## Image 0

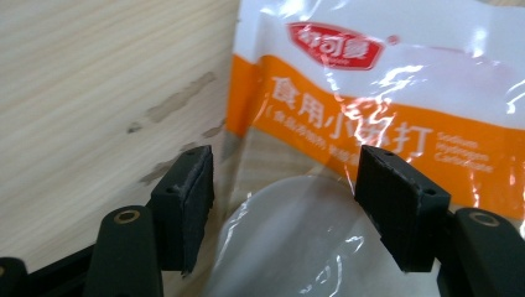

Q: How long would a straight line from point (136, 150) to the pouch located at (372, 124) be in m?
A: About 0.111m.
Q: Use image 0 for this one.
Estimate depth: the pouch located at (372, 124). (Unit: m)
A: About 0.129m.
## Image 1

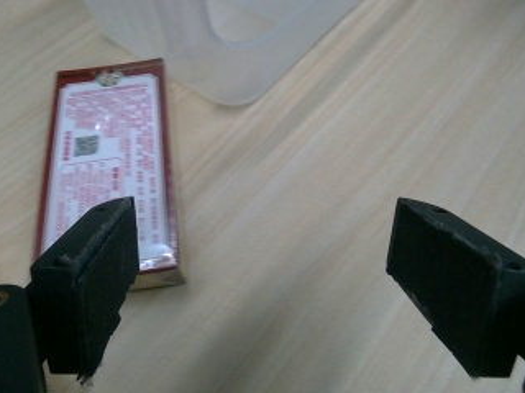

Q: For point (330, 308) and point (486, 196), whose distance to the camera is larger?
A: Point (486, 196).
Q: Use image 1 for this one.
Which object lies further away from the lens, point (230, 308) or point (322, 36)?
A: Point (322, 36).
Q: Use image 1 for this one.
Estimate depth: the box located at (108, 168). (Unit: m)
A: About 0.158m.
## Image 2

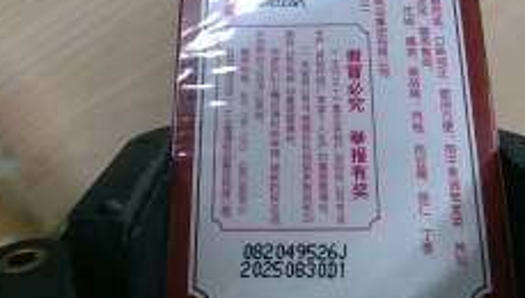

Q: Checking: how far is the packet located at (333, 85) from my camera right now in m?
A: About 0.091m.
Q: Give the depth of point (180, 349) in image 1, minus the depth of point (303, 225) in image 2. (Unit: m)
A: 0.061m.
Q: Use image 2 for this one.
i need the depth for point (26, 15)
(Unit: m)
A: About 0.203m.
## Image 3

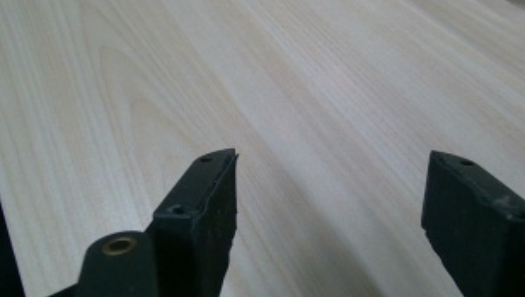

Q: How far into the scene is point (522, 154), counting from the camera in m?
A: About 0.128m.
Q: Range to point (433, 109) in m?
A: About 0.143m.
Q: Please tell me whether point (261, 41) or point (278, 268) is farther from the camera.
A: Point (261, 41).
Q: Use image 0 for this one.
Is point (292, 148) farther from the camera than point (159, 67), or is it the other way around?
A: Point (159, 67).
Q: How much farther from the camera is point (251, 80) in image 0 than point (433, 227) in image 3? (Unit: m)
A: 0.035m.
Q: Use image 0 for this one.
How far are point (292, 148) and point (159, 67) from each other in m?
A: About 0.080m.
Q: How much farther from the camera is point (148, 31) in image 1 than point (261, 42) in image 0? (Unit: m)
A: 0.051m.
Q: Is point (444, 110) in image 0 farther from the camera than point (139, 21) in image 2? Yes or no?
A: No.
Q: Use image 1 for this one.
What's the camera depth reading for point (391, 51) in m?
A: About 0.235m.
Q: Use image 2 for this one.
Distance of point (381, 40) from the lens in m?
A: About 0.092m.
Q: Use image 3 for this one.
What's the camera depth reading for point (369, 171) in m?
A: About 0.138m.
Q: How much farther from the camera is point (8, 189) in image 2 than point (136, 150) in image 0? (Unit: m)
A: 0.027m.
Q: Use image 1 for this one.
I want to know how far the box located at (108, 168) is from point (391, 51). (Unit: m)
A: About 0.189m.
